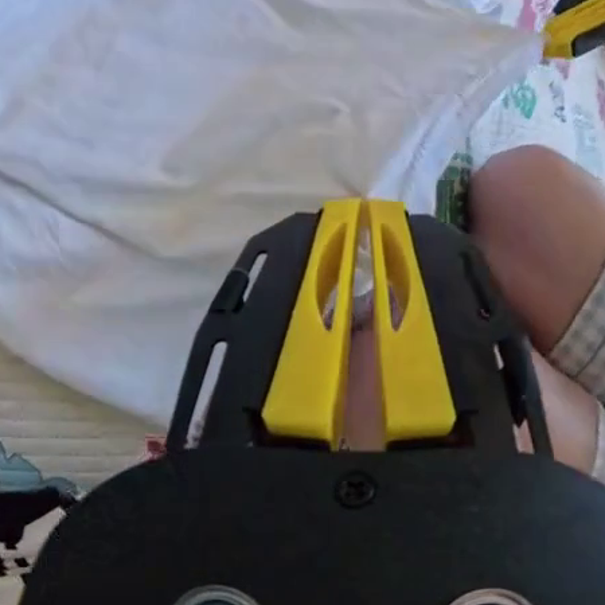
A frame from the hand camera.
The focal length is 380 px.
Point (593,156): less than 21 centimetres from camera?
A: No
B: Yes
A
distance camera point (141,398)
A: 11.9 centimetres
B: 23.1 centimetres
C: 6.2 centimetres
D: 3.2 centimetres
B
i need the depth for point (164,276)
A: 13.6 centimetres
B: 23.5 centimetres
B
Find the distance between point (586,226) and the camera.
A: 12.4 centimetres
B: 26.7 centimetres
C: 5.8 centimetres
B
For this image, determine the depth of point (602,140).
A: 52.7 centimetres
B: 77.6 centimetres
A
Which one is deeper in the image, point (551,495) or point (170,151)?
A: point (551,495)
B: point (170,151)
B
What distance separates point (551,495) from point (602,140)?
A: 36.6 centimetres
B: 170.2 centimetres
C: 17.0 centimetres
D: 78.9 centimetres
D
